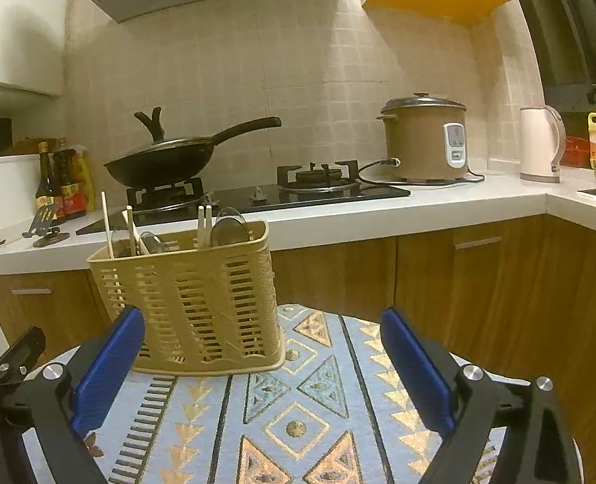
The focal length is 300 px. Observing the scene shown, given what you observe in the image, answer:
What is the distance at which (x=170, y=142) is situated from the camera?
595 millimetres

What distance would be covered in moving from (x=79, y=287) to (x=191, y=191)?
0.397 metres

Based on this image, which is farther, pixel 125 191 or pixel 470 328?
pixel 125 191

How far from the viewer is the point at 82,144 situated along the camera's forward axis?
880 millimetres

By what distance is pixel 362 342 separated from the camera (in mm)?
320

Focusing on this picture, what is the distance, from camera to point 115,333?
81 mm

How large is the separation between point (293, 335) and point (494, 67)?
4.268ft

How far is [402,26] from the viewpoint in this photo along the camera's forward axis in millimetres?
917

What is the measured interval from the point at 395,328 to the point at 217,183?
3.270 feet

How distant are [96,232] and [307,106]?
0.798 metres

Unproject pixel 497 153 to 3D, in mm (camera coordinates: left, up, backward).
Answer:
(-882, 367, -1042)

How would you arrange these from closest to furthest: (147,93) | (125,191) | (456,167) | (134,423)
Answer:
(134,423) < (456,167) < (147,93) < (125,191)

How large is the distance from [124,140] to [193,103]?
0.295 m

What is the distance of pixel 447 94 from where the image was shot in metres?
1.015

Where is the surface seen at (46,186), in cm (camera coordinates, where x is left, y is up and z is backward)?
(76.3, 16.6, -65.6)

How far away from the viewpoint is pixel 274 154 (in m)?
1.011

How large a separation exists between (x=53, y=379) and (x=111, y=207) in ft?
3.729

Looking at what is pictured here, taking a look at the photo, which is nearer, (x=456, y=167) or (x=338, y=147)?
(x=456, y=167)

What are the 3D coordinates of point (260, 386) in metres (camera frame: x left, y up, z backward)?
(0.034, -0.144, -0.268)

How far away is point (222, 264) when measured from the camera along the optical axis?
24.7 centimetres

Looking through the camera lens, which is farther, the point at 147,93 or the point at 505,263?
the point at 147,93

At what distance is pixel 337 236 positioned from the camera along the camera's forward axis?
48.6 centimetres

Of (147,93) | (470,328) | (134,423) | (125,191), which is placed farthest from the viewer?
(125,191)
